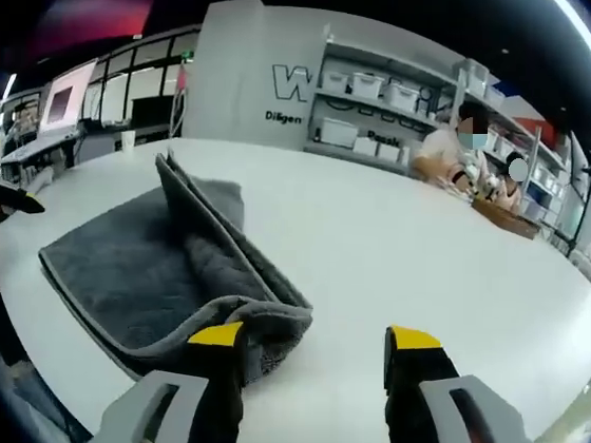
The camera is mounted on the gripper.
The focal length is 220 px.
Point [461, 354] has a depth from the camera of 15.3 cm.
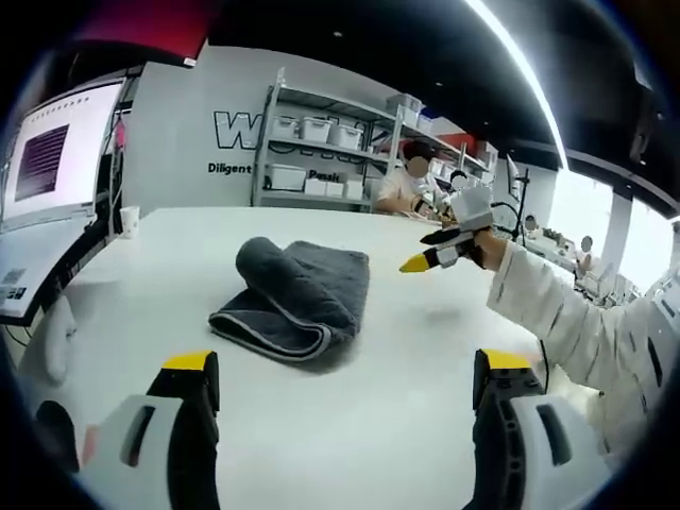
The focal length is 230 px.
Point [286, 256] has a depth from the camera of 30.8 cm.
